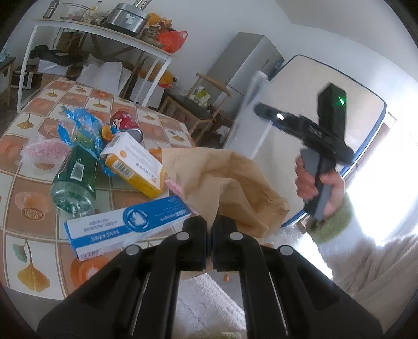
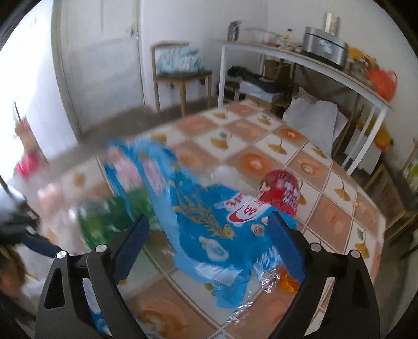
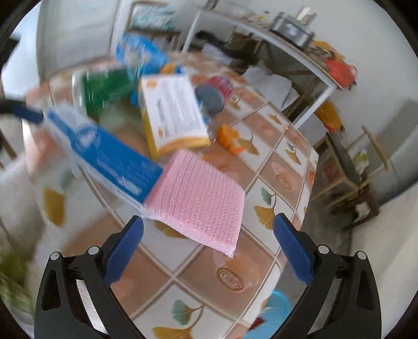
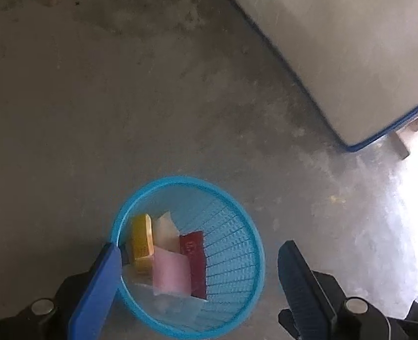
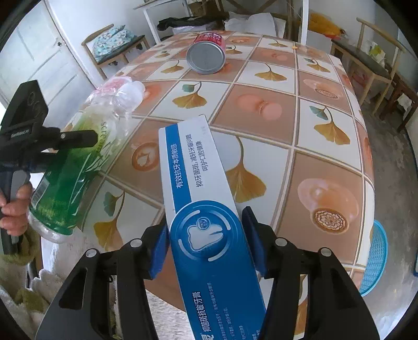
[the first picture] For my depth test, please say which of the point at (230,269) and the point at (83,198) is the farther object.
the point at (83,198)
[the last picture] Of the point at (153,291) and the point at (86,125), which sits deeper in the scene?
the point at (86,125)
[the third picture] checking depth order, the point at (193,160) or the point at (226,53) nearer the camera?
the point at (193,160)
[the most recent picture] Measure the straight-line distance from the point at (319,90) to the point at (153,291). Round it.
34cm
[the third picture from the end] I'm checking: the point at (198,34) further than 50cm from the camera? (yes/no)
yes
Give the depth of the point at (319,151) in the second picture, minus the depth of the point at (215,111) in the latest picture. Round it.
18cm
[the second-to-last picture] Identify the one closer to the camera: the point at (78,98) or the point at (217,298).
the point at (217,298)
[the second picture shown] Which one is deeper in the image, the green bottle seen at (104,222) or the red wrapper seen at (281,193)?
the red wrapper
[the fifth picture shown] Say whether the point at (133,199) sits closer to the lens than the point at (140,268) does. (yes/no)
no
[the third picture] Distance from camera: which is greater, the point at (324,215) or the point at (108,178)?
the point at (324,215)
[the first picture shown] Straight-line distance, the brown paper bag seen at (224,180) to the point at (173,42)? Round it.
134cm
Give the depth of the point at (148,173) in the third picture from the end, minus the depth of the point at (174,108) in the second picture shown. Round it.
-142cm
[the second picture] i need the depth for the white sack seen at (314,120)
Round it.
103cm
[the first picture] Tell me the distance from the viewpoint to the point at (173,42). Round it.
97cm
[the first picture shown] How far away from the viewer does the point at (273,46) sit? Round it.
159cm
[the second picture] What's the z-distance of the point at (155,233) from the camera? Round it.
20cm
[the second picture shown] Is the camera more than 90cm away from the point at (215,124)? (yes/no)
no
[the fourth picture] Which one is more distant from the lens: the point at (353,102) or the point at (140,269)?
the point at (353,102)
